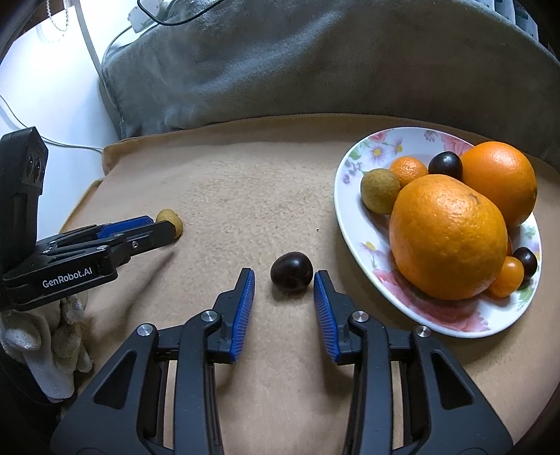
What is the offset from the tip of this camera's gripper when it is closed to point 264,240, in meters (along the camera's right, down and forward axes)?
(-0.013, -0.023, 0.025)

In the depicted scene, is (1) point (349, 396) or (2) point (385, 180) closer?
(1) point (349, 396)

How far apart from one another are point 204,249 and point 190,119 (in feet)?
0.645

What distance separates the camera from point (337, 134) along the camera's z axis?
206 mm

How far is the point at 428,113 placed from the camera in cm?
17.1

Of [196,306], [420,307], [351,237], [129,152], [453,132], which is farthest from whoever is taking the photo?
[129,152]

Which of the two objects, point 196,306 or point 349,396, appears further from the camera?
point 196,306

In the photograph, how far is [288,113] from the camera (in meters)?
0.219

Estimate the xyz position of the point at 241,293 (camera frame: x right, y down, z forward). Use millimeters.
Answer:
(-18, 34, 95)

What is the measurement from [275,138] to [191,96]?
4.91 inches

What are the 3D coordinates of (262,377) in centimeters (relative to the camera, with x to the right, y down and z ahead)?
(-1.0, 8.7, 9.7)

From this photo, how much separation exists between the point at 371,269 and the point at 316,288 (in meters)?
0.031

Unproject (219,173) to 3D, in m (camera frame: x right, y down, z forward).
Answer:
(-0.064, -0.050, 0.213)

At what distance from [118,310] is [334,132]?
10.62 inches

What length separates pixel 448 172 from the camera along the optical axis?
0.109m

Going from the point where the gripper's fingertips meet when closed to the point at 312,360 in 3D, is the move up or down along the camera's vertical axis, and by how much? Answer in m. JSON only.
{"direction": "down", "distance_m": 0.039}

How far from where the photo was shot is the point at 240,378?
9.8cm

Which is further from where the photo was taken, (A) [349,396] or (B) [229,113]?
(B) [229,113]

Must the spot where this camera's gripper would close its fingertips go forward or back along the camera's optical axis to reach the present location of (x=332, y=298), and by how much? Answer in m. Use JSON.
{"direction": "back", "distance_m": 0.039}

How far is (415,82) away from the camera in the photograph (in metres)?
0.149

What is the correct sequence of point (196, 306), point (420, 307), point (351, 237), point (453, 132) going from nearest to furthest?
1. point (420, 307)
2. point (351, 237)
3. point (196, 306)
4. point (453, 132)

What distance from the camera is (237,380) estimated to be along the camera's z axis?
97 millimetres

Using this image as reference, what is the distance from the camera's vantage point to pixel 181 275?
0.149 meters

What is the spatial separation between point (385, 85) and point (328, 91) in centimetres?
5.9

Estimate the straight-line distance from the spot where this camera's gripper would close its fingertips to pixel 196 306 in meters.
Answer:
0.063

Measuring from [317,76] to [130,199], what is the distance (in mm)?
262

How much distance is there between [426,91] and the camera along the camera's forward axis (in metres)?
0.152
